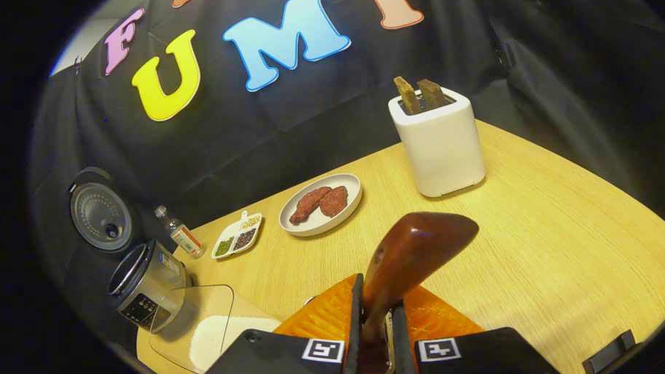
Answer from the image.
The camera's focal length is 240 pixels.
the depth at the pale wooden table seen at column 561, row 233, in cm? 17.6 cm.
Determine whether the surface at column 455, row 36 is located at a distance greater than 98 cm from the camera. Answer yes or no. No.
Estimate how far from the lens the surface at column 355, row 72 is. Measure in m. 0.641 m.
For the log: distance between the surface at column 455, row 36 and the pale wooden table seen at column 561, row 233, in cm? 74.6 cm.
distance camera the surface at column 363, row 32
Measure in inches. 22.6 in.
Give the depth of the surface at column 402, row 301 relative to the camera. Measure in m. 0.102 m.
